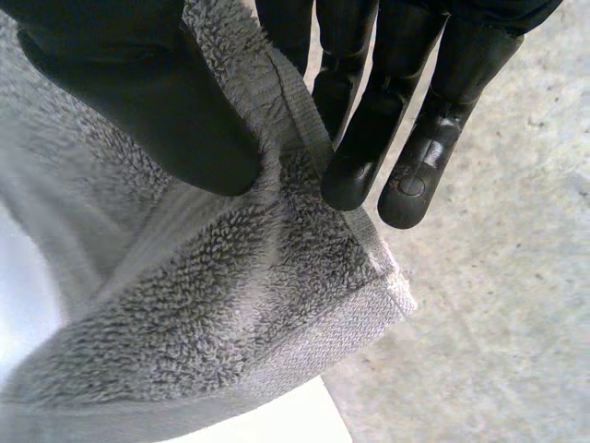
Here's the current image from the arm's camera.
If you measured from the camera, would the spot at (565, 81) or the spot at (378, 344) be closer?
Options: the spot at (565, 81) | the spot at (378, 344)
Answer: the spot at (565, 81)
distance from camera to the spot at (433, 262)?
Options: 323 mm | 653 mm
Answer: 653 mm
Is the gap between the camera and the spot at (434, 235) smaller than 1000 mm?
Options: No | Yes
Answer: Yes
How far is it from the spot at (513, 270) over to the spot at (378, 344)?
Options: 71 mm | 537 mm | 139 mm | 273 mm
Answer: 273 mm
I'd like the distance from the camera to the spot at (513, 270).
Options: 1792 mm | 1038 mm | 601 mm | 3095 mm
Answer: 601 mm
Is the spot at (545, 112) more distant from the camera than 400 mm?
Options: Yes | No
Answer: Yes
